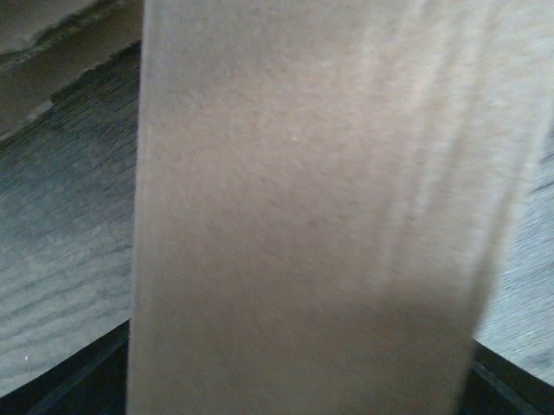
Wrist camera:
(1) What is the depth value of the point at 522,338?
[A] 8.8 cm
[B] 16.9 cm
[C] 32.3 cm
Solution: [B]
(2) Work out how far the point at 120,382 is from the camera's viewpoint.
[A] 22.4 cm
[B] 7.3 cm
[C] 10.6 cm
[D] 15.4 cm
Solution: [B]
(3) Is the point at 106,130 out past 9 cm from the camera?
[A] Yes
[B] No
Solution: [A]
